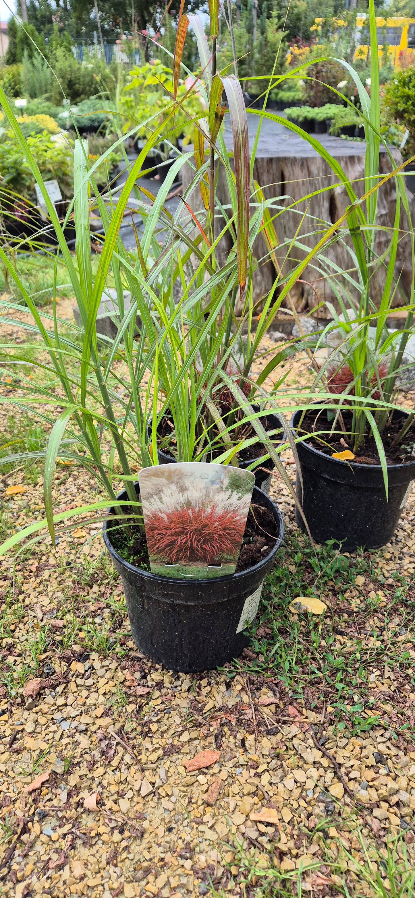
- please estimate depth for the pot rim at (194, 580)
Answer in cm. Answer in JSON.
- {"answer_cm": 70.1}
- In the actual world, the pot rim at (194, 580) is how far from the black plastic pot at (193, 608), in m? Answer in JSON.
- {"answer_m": 0.049}
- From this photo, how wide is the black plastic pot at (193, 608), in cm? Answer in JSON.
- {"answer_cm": 18.3}
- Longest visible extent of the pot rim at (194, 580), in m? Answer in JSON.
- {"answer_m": 0.182}
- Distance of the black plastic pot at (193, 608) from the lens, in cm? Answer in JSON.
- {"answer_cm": 73.2}
